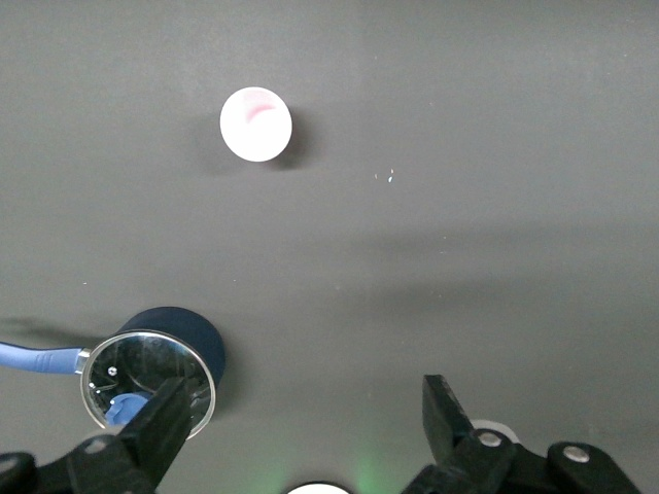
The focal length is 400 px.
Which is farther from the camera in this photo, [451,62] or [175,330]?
[175,330]

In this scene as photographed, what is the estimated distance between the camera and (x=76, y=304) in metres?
0.566

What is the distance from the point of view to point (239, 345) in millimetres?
590

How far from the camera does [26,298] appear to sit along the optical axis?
56.2 cm

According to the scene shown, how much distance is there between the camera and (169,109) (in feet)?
1.625

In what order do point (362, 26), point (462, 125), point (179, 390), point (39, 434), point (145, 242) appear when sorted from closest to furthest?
point (179, 390) → point (362, 26) → point (462, 125) → point (145, 242) → point (39, 434)

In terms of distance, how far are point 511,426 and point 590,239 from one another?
32.1 centimetres

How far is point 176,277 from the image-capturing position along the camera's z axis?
0.558 meters

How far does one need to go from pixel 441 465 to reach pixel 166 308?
0.545 m

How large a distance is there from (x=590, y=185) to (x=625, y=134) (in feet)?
0.245

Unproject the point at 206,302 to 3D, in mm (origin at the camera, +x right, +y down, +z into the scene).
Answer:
(-180, 72, 569)

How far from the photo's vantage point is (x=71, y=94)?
48.8 centimetres

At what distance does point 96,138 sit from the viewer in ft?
1.650

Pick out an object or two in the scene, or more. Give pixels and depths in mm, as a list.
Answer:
- cup (255, 124): 471 mm

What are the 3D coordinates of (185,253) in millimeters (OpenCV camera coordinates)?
(-202, 3, 548)

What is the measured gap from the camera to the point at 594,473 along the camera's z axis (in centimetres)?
9.0

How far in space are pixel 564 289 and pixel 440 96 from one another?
0.331 meters

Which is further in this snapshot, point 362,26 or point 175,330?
point 175,330
